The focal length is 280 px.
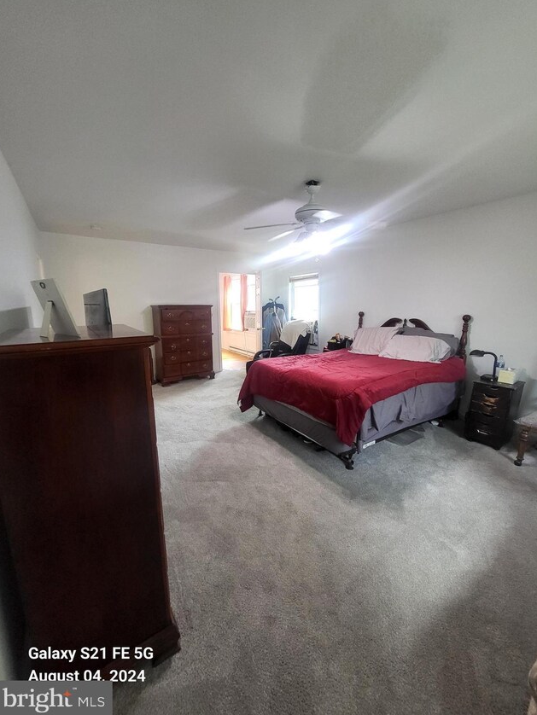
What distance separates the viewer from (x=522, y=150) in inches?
76.4

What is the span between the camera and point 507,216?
286 centimetres

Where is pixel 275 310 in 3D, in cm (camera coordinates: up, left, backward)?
(98, -14, -593)

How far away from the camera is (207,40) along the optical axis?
1.11m

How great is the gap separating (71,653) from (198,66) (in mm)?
2353

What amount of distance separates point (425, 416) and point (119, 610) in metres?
2.84

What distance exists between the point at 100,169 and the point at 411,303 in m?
3.65

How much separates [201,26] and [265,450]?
2.69 metres

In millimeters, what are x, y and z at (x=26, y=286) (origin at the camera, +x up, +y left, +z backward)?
(589, 1992, -2305)

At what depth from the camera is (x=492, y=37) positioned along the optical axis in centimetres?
111

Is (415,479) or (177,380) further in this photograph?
(177,380)

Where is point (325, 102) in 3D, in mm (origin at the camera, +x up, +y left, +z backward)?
(1326, -296, -1455)

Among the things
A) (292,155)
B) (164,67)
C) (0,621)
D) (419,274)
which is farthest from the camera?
(419,274)

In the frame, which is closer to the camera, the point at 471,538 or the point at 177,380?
the point at 471,538

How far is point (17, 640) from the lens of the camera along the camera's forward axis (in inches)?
41.1

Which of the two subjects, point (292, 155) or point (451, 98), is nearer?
point (451, 98)

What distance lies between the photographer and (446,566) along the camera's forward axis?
149 cm

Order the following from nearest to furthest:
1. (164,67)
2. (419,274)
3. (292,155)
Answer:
(164,67) → (292,155) → (419,274)

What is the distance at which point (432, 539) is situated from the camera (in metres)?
1.66

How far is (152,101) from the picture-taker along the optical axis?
1.43 meters

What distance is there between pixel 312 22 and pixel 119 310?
14.1ft

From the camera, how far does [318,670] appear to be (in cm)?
108

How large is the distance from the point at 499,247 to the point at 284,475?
3.17m
